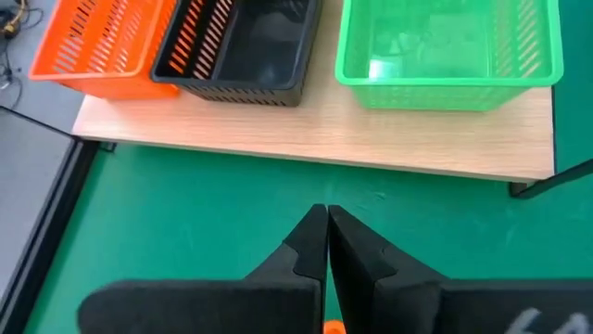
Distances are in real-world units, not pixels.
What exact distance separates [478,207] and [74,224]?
0.384 metres

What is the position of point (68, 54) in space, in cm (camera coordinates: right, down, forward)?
(-20.2, -10.1, 26.0)

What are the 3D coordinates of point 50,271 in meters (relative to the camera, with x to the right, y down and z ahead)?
(-0.254, 0.104, 0.303)

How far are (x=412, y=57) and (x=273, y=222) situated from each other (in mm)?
173

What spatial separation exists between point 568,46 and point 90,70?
1.375 ft

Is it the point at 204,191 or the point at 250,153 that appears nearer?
the point at 250,153

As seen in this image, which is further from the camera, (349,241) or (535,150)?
(535,150)

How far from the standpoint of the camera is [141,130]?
0.268 meters

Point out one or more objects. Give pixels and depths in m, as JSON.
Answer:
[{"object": "shelf", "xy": [315, 144], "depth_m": 0.225}]

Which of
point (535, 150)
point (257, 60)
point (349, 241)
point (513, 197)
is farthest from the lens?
point (257, 60)

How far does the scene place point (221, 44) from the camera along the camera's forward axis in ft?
0.878

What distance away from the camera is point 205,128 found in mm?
253

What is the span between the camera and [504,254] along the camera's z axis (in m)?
0.211

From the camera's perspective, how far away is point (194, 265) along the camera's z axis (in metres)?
0.267

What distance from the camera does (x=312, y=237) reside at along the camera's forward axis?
7.8 centimetres

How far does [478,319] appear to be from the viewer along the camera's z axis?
0.036m

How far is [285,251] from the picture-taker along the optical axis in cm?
7.0

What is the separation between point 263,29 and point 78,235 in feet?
0.915
